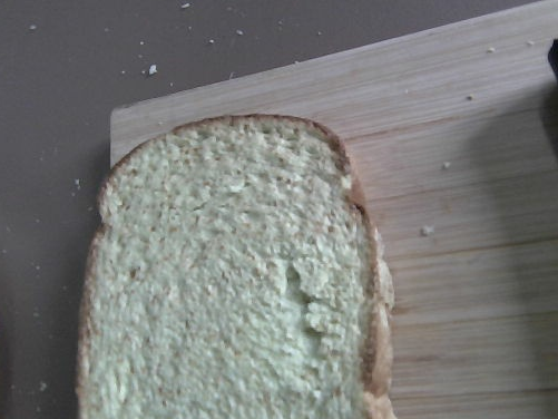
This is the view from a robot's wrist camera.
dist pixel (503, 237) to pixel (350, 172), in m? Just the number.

0.051

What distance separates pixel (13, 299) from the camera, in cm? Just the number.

25.2

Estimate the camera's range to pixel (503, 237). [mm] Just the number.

154

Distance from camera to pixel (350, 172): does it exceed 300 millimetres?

no

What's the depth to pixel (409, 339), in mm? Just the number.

157

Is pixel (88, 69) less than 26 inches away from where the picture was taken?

yes

